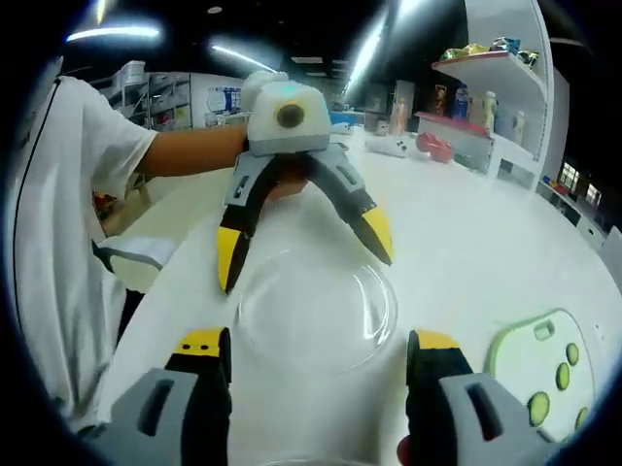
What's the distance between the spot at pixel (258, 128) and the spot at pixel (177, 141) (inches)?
7.3 inches
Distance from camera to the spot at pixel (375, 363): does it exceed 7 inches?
no
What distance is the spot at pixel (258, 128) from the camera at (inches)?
6.0 inches
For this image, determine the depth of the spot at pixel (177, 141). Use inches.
9.0 inches
